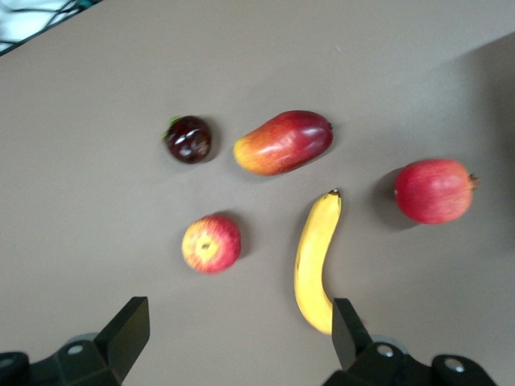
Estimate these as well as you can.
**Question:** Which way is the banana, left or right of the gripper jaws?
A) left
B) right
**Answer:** B)

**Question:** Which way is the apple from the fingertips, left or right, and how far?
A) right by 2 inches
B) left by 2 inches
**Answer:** B)

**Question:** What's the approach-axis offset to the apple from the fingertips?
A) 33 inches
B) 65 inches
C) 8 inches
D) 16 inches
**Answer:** C)

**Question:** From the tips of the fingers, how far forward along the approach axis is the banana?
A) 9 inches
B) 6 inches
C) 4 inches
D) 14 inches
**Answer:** A)

